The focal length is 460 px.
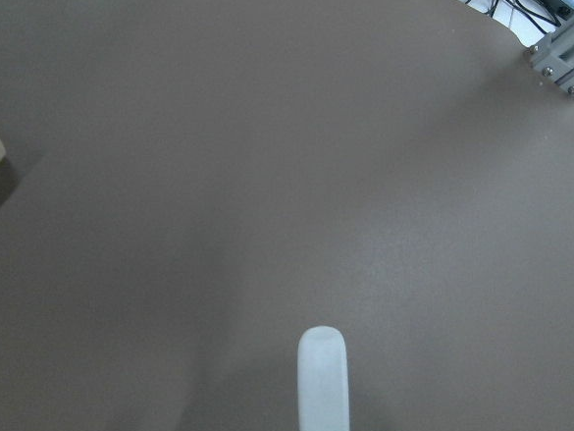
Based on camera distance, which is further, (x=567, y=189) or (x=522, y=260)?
(x=567, y=189)

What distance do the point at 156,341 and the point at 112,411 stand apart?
3.7 cm

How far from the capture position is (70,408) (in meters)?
0.209

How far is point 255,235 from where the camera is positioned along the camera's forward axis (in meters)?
0.273

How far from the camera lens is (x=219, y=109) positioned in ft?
0.978

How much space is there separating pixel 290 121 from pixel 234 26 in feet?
0.271

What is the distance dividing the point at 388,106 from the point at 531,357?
0.206 metres

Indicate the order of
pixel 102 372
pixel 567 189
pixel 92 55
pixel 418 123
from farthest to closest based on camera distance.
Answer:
pixel 567 189, pixel 418 123, pixel 92 55, pixel 102 372

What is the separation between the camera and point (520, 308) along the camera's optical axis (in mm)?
321

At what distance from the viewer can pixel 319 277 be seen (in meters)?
0.277

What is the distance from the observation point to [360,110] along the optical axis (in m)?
0.340

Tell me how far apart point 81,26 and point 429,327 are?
0.289 meters

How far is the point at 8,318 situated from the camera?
0.214m

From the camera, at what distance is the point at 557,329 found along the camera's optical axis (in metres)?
0.325

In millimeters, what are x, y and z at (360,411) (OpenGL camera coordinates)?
(41, -110, -254)

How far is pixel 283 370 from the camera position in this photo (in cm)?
24.8

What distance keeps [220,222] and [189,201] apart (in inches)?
0.84

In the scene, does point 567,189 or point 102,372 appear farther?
point 567,189

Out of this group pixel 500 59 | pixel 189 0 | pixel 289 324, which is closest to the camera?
pixel 289 324

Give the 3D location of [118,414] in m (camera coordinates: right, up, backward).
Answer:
(-0.079, -0.094, -0.214)

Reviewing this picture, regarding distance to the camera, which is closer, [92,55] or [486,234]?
[92,55]

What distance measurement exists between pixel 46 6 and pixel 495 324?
355mm

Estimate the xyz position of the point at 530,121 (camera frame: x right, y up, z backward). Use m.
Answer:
(0.217, 0.084, -0.406)
